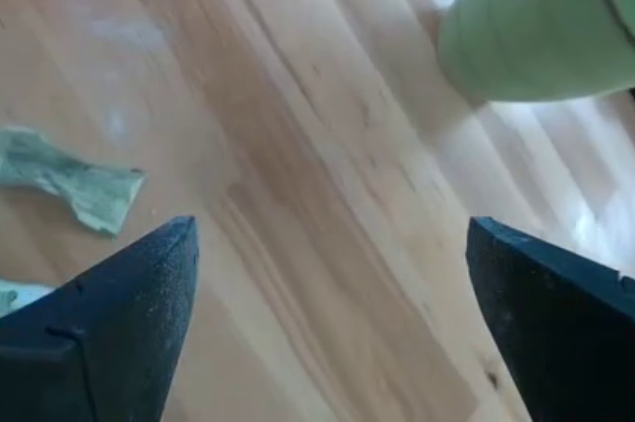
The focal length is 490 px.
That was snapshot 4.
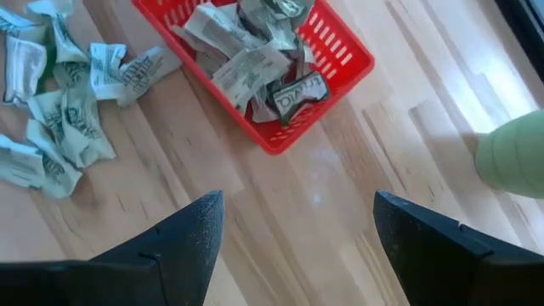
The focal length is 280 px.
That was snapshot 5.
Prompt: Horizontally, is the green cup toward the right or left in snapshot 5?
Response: right

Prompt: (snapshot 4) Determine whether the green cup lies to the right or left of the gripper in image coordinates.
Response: right

